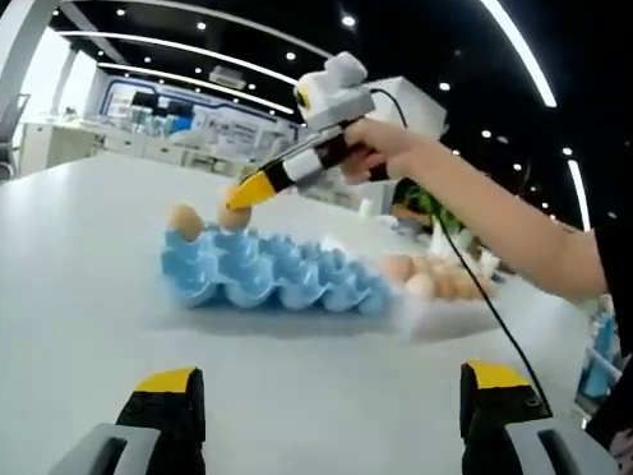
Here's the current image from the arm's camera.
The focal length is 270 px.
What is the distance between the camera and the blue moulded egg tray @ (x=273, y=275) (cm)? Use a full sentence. In camera coordinates, the blue moulded egg tray @ (x=273, y=275) has a depth of 23.0 centimeters.
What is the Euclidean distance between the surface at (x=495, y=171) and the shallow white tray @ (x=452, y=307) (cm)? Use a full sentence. The straight-line distance between the surface at (x=495, y=171) and the shallow white tray @ (x=452, y=307) is 537.2 centimeters.
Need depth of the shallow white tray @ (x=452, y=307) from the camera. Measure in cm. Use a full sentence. The range from the camera to the shallow white tray @ (x=452, y=307) is 29.3 centimeters.
